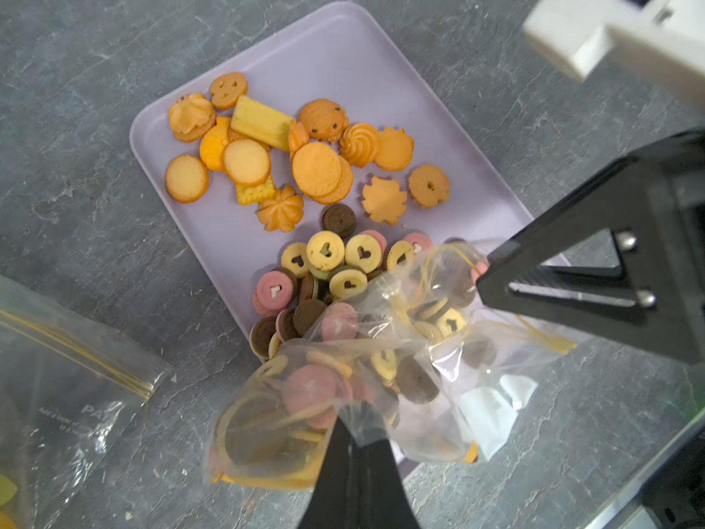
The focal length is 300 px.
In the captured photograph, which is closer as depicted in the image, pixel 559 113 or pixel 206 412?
pixel 206 412

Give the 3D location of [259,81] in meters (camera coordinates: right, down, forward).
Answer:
(-0.095, -0.175, 0.298)

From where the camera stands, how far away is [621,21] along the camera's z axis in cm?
9.7

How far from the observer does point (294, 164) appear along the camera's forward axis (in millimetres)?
248

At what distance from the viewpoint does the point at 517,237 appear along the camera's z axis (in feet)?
0.434

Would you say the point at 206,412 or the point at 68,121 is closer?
the point at 206,412

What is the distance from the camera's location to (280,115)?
0.278 meters

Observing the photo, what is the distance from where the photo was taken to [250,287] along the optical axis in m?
0.265

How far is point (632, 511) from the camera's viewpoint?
9.99 inches

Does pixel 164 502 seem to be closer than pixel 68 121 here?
Yes

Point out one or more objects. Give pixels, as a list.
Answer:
- bag (365, 357)

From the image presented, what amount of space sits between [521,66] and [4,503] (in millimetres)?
569

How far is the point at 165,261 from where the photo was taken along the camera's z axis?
26.6 cm

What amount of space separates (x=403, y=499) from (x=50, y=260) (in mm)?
342

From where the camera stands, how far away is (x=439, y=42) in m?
0.323

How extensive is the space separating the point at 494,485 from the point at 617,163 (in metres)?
0.253

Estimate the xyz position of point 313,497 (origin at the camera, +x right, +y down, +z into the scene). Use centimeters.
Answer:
(-0.8, 4.5, 6.3)

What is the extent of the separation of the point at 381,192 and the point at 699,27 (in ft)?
0.655
